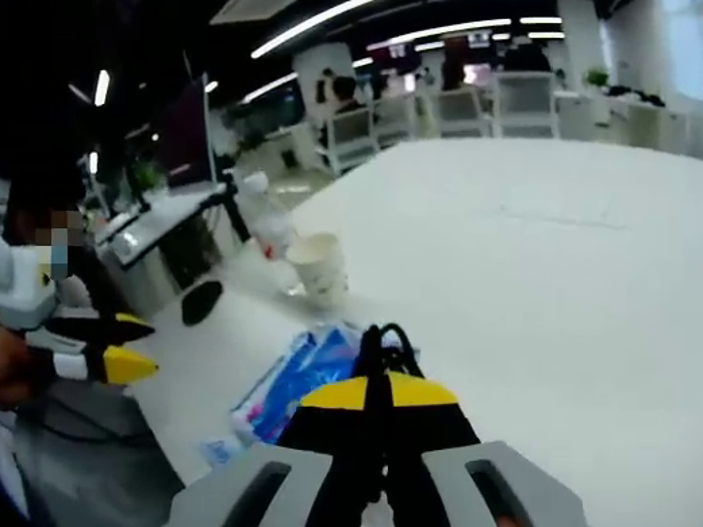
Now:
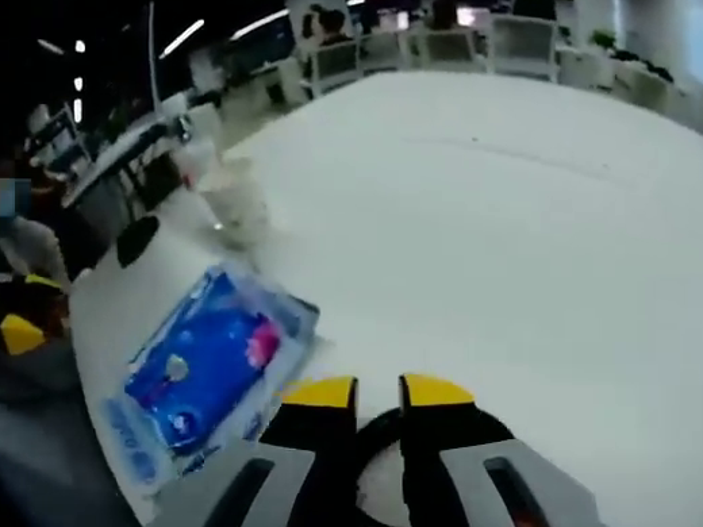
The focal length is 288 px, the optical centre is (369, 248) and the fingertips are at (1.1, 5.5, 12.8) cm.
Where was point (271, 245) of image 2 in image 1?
[350, 309]
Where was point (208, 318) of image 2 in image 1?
[322, 368]
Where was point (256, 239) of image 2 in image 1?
[337, 304]
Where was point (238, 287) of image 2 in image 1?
[349, 342]
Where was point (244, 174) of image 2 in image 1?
[330, 248]
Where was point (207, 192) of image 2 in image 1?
[301, 264]
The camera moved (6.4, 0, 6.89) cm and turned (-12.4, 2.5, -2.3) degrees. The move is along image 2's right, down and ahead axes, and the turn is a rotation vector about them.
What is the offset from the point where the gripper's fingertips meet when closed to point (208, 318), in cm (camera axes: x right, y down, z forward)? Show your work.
In image 1: (322, 368)
Lens distortion: too large to triangulate
Depth by eye ≈ 18.7 cm
Right of the camera ≈ -12.0 cm
Down from the camera ≈ 5.3 cm
Offset = (right, down, depth) - fingertips = (-12.0, 5.3, 18.7) - (1.1, 5.5, 12.8) = (-13.1, -0.2, 5.9) cm
Would the fingertips close on that exact spot? no
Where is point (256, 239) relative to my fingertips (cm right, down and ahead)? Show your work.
In image 1: (337, 304)
Lens distortion: too large to triangulate
Depth by eye ≈ 29.0 cm
Right of the camera ≈ -12.1 cm
Down from the camera ≈ -0.9 cm
Offset = (right, down, depth) - fingertips = (-12.1, -0.9, 29.0) - (1.1, 5.5, 12.8) = (-13.2, -6.4, 16.2) cm
Would the fingertips close on that exact spot? no
